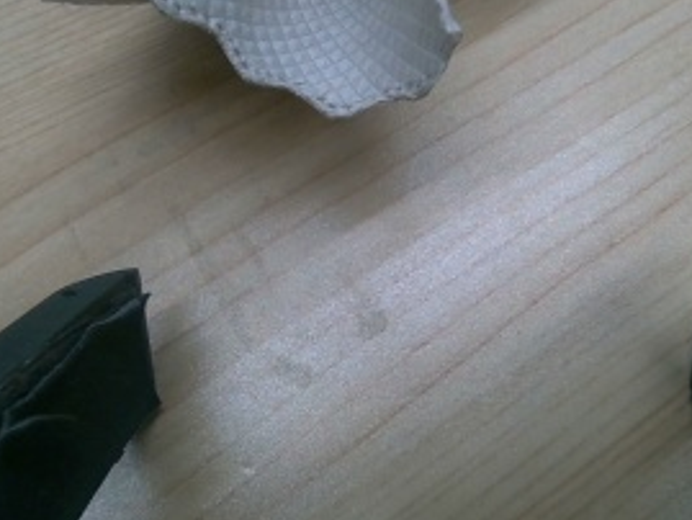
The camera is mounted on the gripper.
estimated depth of pixel 165,212	10.8 centimetres
true distance pixel 21,60 to pixel 659,302	13.9 centimetres
est. distance pixel 165,212 to pixel 490,50	7.6 centimetres
camera-to-pixel 219,299 distance	10.2 centimetres
distance from camera to pixel 659,302	10.0 centimetres
larger camera distance pixel 21,60 or pixel 248,75	Pixel 21,60
